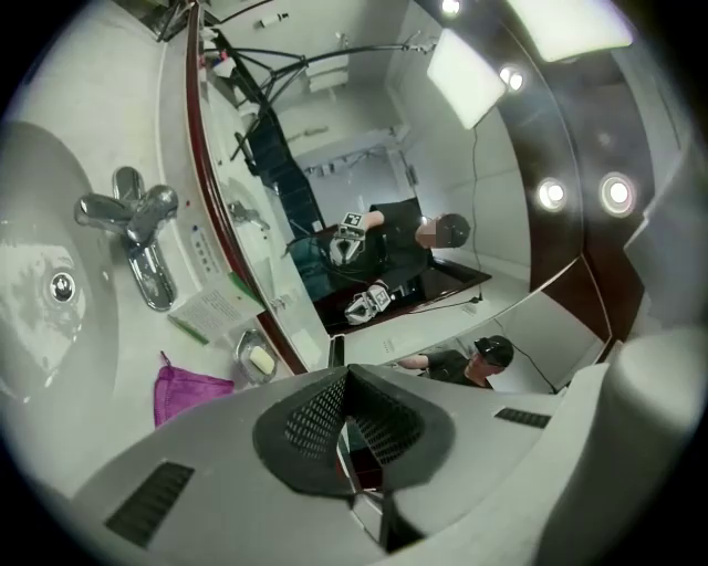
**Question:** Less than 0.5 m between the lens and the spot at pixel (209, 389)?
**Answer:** Yes.

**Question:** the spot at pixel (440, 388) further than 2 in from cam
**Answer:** Yes.

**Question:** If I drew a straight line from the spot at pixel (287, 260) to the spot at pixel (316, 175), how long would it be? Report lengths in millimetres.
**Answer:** 1807

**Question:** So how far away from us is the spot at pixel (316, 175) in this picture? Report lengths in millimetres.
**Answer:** 2034

